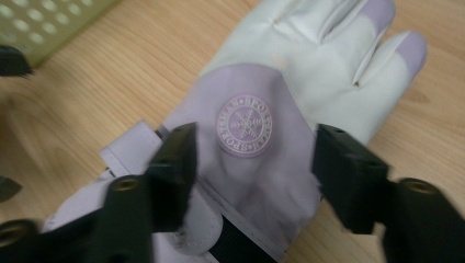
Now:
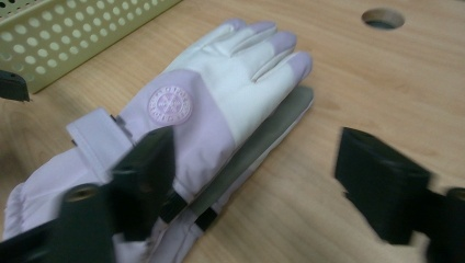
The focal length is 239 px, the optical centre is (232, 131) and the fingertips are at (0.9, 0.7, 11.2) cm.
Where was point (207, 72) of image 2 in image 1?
[290, 70]
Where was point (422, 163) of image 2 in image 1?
out of view
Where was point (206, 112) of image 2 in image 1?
[292, 131]
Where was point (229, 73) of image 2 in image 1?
[321, 72]
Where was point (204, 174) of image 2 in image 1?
[301, 226]
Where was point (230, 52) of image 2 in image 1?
[319, 35]
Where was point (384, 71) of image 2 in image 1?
out of view
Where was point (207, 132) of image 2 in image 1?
[294, 160]
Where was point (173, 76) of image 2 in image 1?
[242, 75]
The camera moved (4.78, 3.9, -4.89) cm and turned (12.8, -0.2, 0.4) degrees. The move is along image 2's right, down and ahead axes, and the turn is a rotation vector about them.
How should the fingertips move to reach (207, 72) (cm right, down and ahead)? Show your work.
In image 1: (290, 70)
Lens distortion: small
With the camera's turn undone = (290, 70) rotated by (-12.8, 0.2, -0.4) degrees = (289, 124)
Parallax in x = 289 - 207 = 82 px
Pixels from centre = 289 - 232 = 57 px
Depth = (focal length · move right - pixels from centre · move ahead) / parallax = (239 · 4.78 - 57 · (-4.89)) / 82 = (1142.42 - (-278.73)) / 82 = 1421.15 / 82 = 17.3 cm
Right of the camera = (x - centre x) · depth / focal length = (207 - 232) · 17.3 / 239 = -1.8 cm
Down from the camera = (y - centre y) · depth / focal length = (72 - 131) · 17.3 / 239 = -4.3 cm
Offset = (right, down, depth) - fingertips = (-1.8, -4.3, 17.3) - (0.9, 0.7, 11.2) = (-2.7, -5.0, 6.1) cm
Would the fingertips close on that exact spot? no
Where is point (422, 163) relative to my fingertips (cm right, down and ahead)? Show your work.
In image 1: out of view, so can't triangulate
Depth by eye ≈ 19.3 cm
Right of the camera ≈ 15.6 cm
Down from the camera ≈ 2.7 cm
Offset = (right, down, depth) - fingertips = (15.6, 2.7, 19.3) - (0.9, 0.7, 11.2) = (14.7, 2.0, 8.1) cm
Would the fingertips close on that exact spot? no
